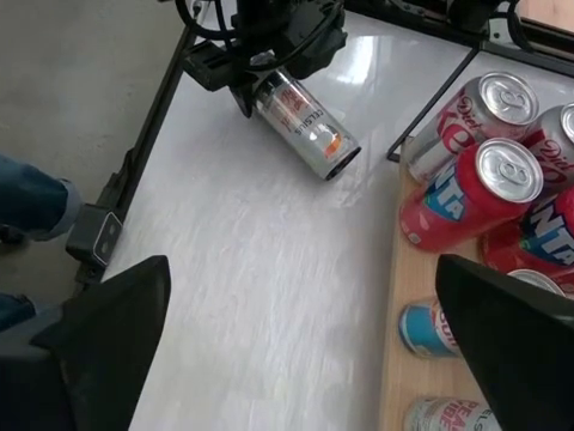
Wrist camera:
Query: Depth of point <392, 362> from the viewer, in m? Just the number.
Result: 0.345
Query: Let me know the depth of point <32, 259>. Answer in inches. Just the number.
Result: 40.8
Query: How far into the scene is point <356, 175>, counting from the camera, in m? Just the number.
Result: 0.459
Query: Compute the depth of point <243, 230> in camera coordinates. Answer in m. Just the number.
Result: 0.407
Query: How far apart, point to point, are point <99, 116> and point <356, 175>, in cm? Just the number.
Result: 109.7
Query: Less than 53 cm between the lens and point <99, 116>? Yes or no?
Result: No.
